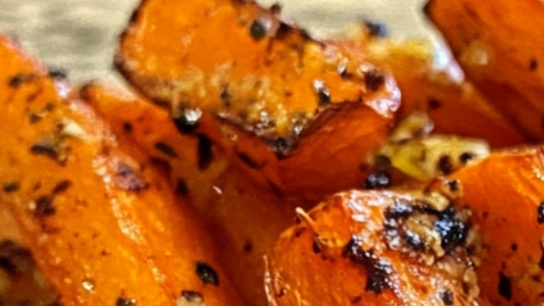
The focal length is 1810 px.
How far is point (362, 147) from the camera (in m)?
0.259
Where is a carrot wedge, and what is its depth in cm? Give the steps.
Location: (258, 82)
Edge pixels: (136, 10), (371, 152)
Size in the image = √((371 - 136)² + (152 - 10)²) = 275 px
Physical size ≈ 4.0 cm
Depth = focal length · physical size / size in the image = 1810 · 4.0 / 275 = 26.3 cm
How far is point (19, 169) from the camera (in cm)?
27.0
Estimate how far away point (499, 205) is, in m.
0.248
